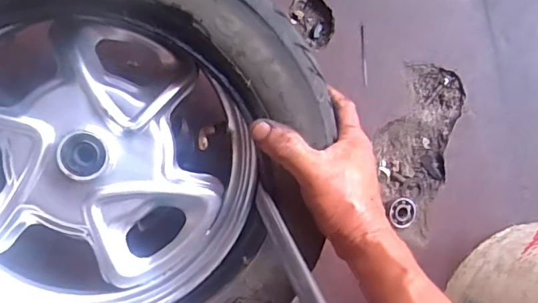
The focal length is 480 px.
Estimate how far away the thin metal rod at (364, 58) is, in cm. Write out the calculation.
Endpoints: (361, 23), (365, 86)
Real size ≈ 6.4 cm
Size in pixels = √((365 - 361)² + (86 - 23)²) = 63 px
Distance from the camera = focal length × real size / size in pixels = 480 × 6.4 / 63 = 48.8 cm
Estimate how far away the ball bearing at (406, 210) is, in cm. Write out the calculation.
Endpoints: (402, 197), (402, 228)
Real size ≈ 3.3 cm
Size in pixels = 228 - 197 = 31 px
Distance from the camera = focal length × real size / size in pixels = 480 × 3.3 / 31 = 51.1 cm
